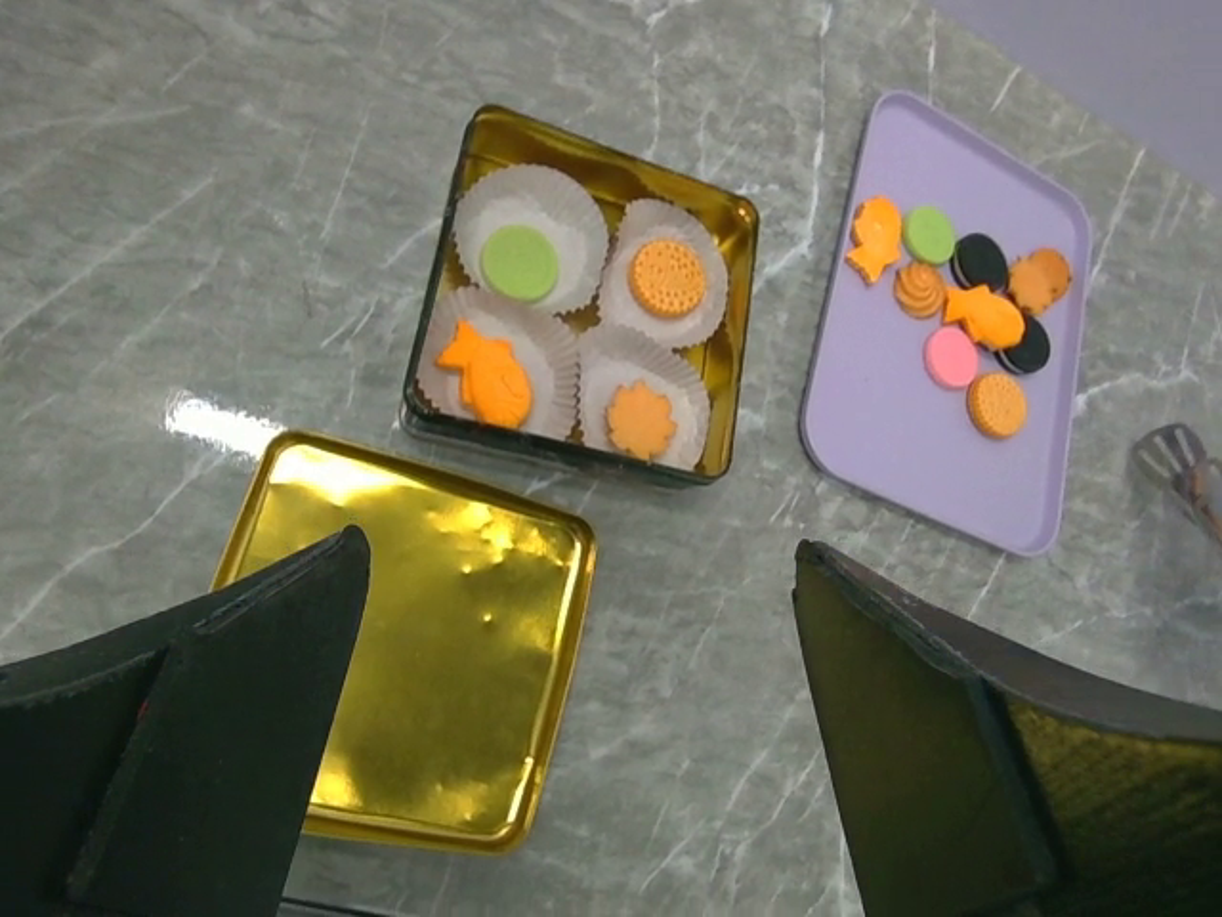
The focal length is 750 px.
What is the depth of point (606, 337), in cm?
42.2
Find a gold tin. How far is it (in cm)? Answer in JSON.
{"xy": [736, 222], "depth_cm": 43.5}
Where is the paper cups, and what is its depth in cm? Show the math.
Position in the image: (545, 228)
Edge pixels: (457, 204), (603, 261)
Span in pixels = sqrt((603 - 457)**2 + (261 - 204)**2) = 157 px
True span ~ 8.6 cm
Distance = focal length * true span / span in pixels = 750 * 8.6 / 157 = 41.1 cm
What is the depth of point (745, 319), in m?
0.42
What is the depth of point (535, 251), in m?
0.42
